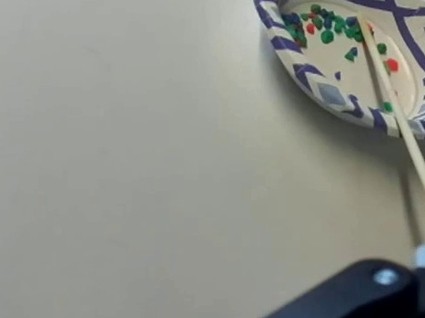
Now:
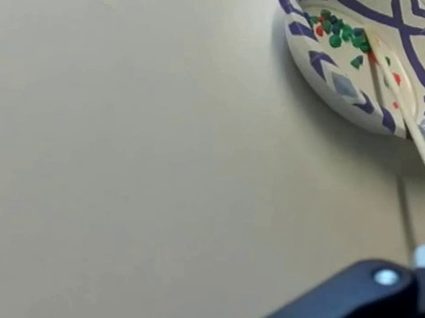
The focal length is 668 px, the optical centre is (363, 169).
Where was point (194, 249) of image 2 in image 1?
[196, 280]
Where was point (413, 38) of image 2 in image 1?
[408, 19]
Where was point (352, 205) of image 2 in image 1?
[353, 206]
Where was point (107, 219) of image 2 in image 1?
[110, 265]
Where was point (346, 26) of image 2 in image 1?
[338, 18]
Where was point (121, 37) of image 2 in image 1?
[108, 77]
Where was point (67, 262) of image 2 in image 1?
[76, 314]
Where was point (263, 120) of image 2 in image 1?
[257, 135]
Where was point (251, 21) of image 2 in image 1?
[238, 31]
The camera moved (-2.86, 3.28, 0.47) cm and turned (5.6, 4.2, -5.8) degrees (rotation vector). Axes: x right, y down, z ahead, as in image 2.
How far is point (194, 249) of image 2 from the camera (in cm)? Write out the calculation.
Same point in image 1: (196, 280)
Lens distortion: small
Without the rotation = (196, 280) rotated by (-5.6, -4.2, 5.8) degrees = (125, 331)
Shift in y = 331 − 249 = 82 px
Pixels from centre = 331 − 169 = 162 px
Depth = (focal length × move down − pixels from centre × move ahead) ÷ shift = (668 × 3.28 − 162 × 0.47) ÷ 82 = (2191.04 − 76.14) ÷ 82 = 2114.9 ÷ 82 = 25.8 cm
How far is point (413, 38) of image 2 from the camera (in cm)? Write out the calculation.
Same point in image 1: (408, 19)
Lens distortion: small
Without the rotation = (408, 19) rotated by (-5.6, -4.2, 5.8) degrees = (370, 89)
Shift in y = 89 − 38 = 51 px
Pixels from centre = 89 − 169 = -80 px
Depth = (focal length × move down − pixels from centre × move ahead) ÷ shift = (668 × 3.28 − (-80) × 0.47) ÷ 51 = (2191.04 − (-37.6)) ÷ 51 = 2228.64 ÷ 51 = 43.7 cm
